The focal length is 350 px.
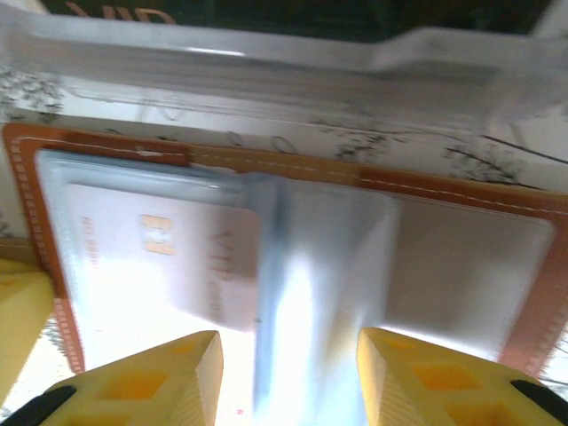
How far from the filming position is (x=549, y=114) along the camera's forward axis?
7.6cm

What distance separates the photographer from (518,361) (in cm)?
10.5

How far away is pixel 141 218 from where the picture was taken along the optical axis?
10.0cm

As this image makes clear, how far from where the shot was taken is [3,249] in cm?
12.3

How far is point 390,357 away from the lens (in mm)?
73

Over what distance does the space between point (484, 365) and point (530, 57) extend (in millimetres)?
64

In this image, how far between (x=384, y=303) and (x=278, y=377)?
4.4 cm

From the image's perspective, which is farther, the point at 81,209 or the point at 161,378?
the point at 81,209

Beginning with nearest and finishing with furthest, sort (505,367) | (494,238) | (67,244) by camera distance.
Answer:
1. (505,367)
2. (494,238)
3. (67,244)

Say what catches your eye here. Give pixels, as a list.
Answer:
- clear tray (267, 62)

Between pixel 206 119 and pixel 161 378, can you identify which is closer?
pixel 161 378

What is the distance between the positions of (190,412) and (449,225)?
75mm

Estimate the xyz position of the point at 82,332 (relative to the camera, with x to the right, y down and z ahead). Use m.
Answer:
(-0.077, 0.045, 0.129)

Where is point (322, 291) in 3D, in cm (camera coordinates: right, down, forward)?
(1.0, 2.3, 10.0)

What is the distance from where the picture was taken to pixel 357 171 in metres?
0.088

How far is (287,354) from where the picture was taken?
111 mm

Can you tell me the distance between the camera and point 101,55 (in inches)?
3.46

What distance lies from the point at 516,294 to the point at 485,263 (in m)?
0.014
